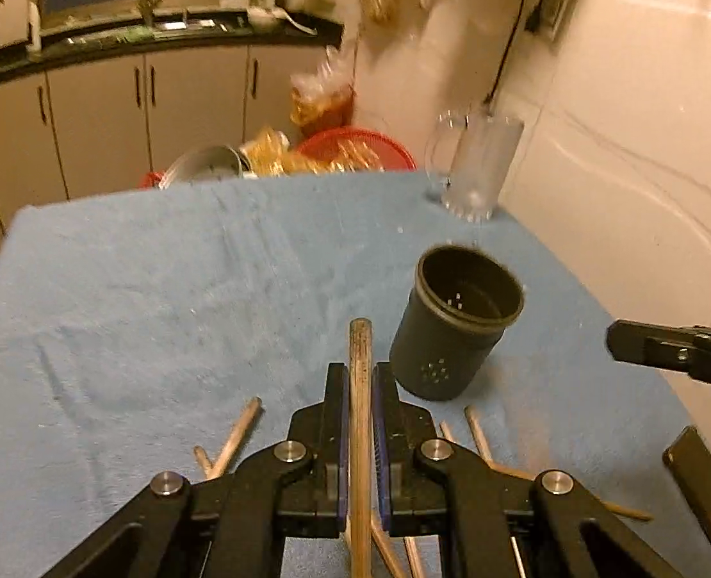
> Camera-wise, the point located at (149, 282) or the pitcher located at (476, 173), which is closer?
The point located at (149, 282) is closer.
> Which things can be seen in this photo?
A black gripper, wooden sticks, a dark perforated cup, a clear pitcher, a blue cloth, a red basket, plastic bags, a metal bowl or pot, cabinets and a dark countertop.
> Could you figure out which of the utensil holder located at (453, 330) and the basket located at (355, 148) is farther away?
The basket lies farther out.
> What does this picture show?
A black gripper holds a wooden stick upright over a blue cloth-covered table, with more sticks and a dark perforated cup on it and kitchen cabinets behind.
